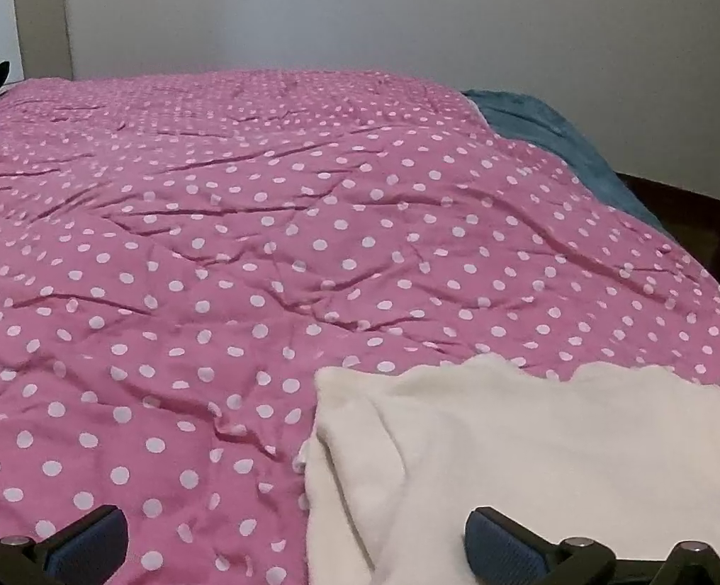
Question: From the camera, how far is the folded cream garment at (541, 452) in centimetres? A rough figure will do. Number only.
Answer: 21

Question: From the camera, how far is the pink polka-dot quilt at (152, 281) in centimetres? A rough figure will do. Number only.
Answer: 33

Question: From the camera, how far is the point at (612, 126) in centimetres? A rough figure will do. Number only.
Answer: 217

Question: From the camera, how far is the point at (405, 5) in centimetres? A rough figure will do. Number only.
Answer: 186

Question: From the camera, how far is the point at (412, 58) in centimetres? A rough figure will do. Number only.
Answer: 199

Question: From the camera, how far is the point at (49, 292) in centimetres? A rough figure will do. Number only.
Answer: 29

Question: Depth estimate for the point at (8, 577), please. (in centimetres) A rough figure will do. Number only.
Answer: 6

